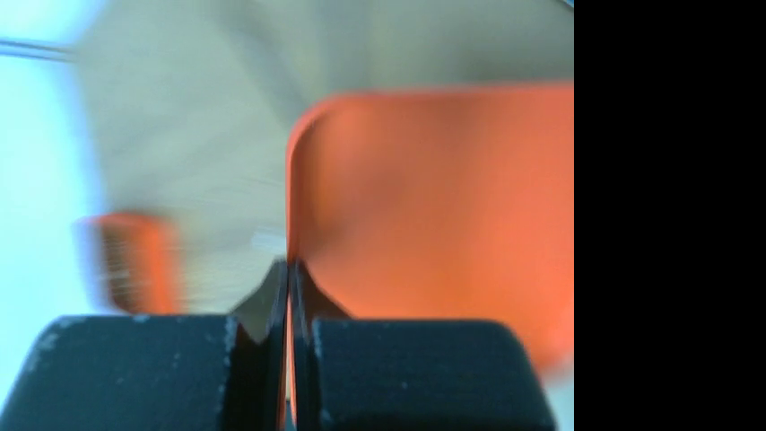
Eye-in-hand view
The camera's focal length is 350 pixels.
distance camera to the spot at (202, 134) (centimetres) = 54.0
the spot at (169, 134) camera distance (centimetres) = 60.2
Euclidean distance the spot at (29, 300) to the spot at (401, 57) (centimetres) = 78.5
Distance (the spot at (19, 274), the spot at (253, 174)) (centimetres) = 54.2
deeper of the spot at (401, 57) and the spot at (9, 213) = spot at (9, 213)
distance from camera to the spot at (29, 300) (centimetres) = 68.8
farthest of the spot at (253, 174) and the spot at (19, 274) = spot at (19, 274)
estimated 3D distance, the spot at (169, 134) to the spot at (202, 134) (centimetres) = 9.8
